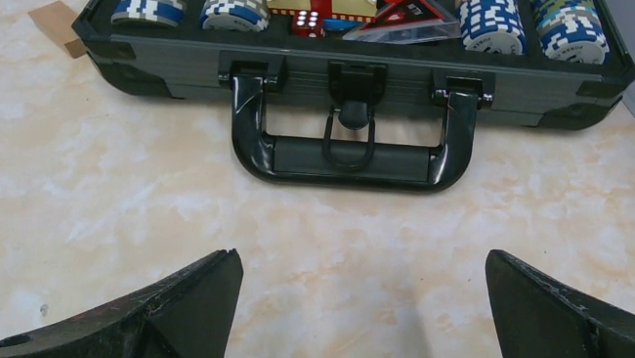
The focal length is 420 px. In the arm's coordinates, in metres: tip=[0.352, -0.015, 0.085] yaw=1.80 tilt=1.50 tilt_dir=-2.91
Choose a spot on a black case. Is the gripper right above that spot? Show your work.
Black case: pixel (358, 79)
Spot straight below the gripper: (355, 332)
Offset right in the image ≈ -0.003 m
Offset up in the image ≈ 0.129 m
Image right, in the arm's axes = (cos(yaw), sin(yaw)) = (cos(1.80), sin(1.80)) = (-0.227, 0.974)
Image up, in the arm's axes = (-sin(yaw), cos(yaw)) = (-0.974, -0.227)
Move = offset right * image right + offset up * image up = -0.003 * (-0.227, 0.974) + 0.129 * (-0.974, -0.227) = (-0.125, -0.032) m
Target = tip + move = (0.352, -0.015) + (-0.125, -0.032) = (0.227, -0.047) m
Length of the move = sqrt((-0.125)^2 + (-0.032)^2) = 0.129 m
Lined up (within 0.02 m)? 0.129 >= 0.02, so no
